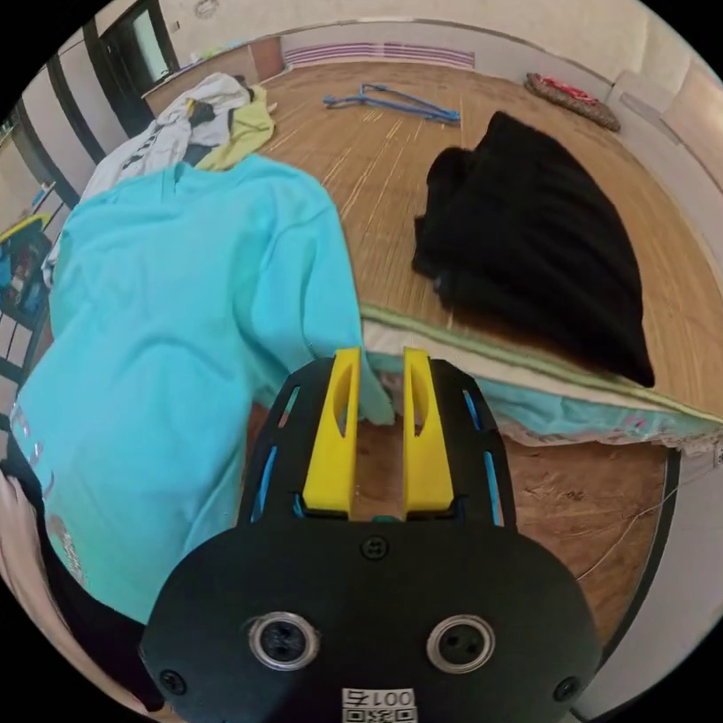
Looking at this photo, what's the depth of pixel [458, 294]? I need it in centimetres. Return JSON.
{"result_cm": 19.0}
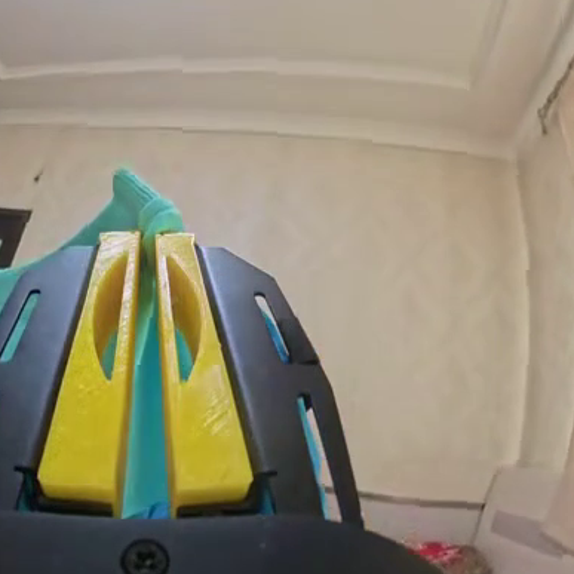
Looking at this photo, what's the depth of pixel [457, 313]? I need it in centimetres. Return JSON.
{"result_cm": 272.0}
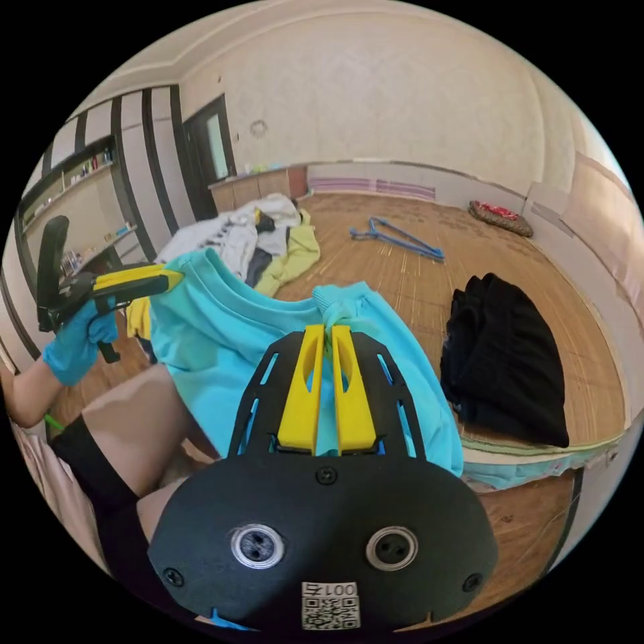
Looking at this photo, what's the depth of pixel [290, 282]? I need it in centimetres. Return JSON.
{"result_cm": 47.7}
